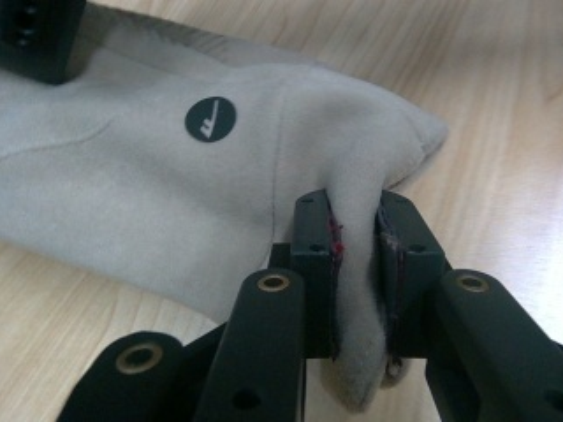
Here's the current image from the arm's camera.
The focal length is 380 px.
(1) Estimate the camera's range to the point at x=60, y=294. (in cm) Don't use digits.
Solution: seventeen centimetres
(2) For my depth test, please say which of the point at x=176, y=377 and the point at x=298, y=178 is the farther object.
Solution: the point at x=298, y=178
(3) At what distance from the camera does the point at x=236, y=30 appear? (in cm) Don't use digits.
Solution: twenty-one centimetres
